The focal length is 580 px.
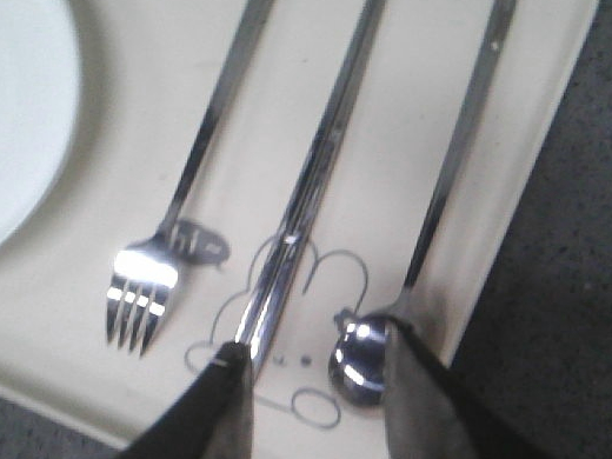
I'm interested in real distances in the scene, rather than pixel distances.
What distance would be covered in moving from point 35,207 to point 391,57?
0.509 ft

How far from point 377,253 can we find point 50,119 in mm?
146

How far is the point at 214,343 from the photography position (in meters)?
0.237

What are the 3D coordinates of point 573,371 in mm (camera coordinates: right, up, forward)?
(106, -56, 230)

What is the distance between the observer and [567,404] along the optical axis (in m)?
0.230

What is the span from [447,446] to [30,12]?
0.812ft

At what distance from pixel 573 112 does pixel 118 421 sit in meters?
0.223

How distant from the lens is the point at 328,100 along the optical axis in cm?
23.9

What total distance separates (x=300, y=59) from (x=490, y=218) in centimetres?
10.1

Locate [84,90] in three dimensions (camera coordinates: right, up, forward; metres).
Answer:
(-0.092, 0.058, 0.242)

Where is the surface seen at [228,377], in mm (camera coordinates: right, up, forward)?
(-13, -24, 96)

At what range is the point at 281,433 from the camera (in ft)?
0.765

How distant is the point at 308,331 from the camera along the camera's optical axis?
0.235 meters

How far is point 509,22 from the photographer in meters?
0.236

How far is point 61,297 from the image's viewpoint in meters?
0.241

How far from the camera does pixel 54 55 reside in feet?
0.800

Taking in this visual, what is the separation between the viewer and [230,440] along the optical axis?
89 millimetres

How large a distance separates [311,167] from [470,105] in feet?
0.228
